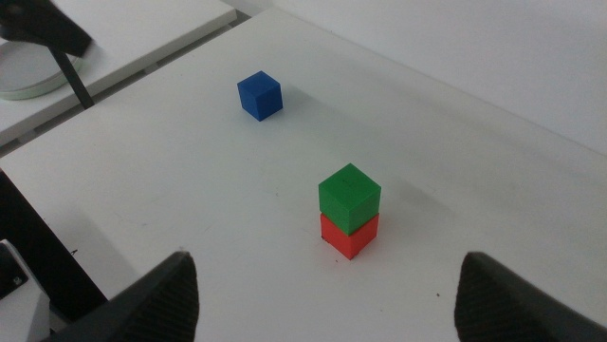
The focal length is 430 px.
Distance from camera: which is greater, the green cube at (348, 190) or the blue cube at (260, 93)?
the blue cube
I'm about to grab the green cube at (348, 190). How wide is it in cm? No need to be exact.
7 cm
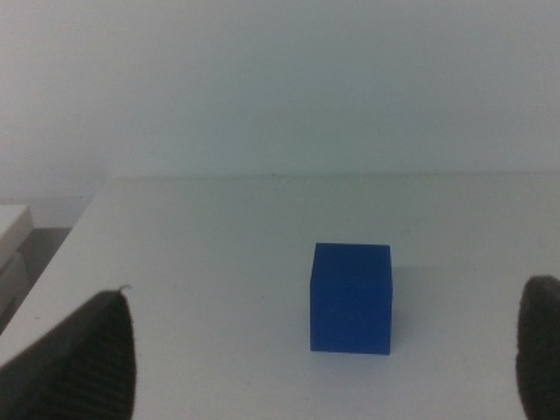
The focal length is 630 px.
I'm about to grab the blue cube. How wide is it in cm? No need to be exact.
5 cm
